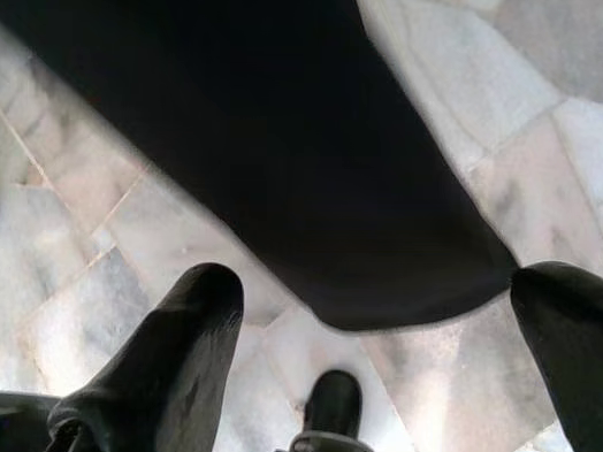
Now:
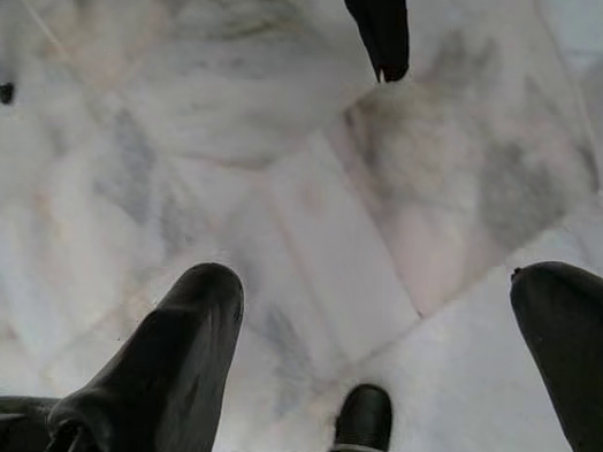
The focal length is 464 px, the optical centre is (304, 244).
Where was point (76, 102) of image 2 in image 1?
[62, 236]
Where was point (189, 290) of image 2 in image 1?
on the gripper
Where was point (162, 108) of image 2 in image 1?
[156, 248]
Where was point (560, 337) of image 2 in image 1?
on the gripper
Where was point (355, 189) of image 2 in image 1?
[367, 352]
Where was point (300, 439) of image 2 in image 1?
out of view
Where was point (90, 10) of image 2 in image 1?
[74, 130]
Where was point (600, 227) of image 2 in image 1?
out of view
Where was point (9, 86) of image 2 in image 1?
out of view
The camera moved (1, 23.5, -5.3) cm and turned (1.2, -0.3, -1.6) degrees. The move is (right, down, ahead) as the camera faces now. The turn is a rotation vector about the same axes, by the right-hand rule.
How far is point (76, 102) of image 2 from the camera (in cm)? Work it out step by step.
Same point in image 1: (62, 236)
Lens distortion: small
Without the rotation = (62, 236) rotated by (-1.2, 0.3, 1.6) degrees = (65, 239)
Parallax in y = 239 - 102 = 137 px
Pixels from centre = 239 - 244 = -5 px
Depth = (focal length * move down - pixels from centre * move ahead) / parallax = (464 * 23.5 - (-5) * (-5.3)) / 137 = (10904 - 26.5) / 137 = 10877.5 / 137 = 79.4 cm
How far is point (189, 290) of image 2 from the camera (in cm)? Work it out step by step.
Same point in image 1: it moves with the camera, so can't triangulate
Depth by eye ≈ 8.6 cm
